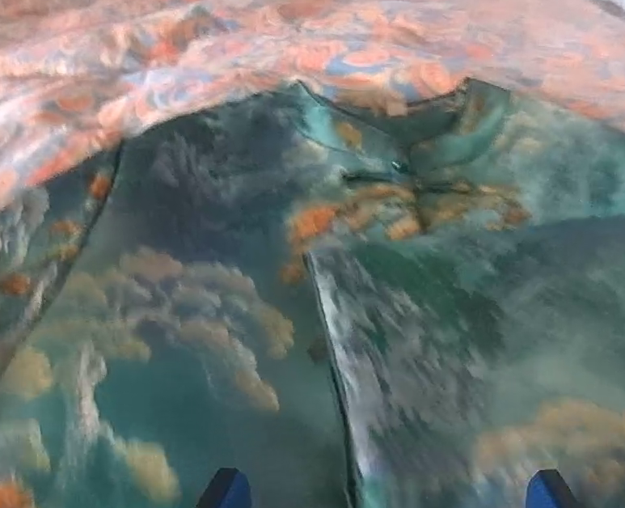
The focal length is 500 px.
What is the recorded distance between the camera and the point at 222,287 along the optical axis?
0.779 feet

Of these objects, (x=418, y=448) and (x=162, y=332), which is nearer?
(x=418, y=448)

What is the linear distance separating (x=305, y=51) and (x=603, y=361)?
44.0cm

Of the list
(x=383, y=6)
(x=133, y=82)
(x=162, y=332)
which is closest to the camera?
(x=162, y=332)

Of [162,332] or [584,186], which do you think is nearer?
[162,332]

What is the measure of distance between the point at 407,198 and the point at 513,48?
1.570 feet

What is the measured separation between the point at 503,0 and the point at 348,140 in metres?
0.764

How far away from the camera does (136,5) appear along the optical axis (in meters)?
0.847

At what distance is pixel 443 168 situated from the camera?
1.023 feet

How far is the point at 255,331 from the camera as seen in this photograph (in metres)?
0.219

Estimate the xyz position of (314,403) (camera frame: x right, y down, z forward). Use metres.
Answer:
(0.000, 0.060, 0.193)

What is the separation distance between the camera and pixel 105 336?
0.213 meters

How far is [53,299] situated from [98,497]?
11.1cm

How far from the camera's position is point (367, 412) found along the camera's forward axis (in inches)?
6.21

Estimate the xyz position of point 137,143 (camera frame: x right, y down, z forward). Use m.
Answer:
(-0.115, -0.075, 0.307)

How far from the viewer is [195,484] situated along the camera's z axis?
164mm

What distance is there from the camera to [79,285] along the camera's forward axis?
234 mm

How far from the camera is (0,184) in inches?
13.04

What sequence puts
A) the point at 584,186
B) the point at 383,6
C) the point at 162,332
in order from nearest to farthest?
the point at 162,332, the point at 584,186, the point at 383,6

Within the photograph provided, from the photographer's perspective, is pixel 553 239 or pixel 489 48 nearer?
pixel 553 239

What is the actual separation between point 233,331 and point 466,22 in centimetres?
67.4

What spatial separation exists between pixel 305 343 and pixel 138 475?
3.59 inches

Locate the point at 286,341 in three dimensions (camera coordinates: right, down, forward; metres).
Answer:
(-0.012, 0.038, 0.216)
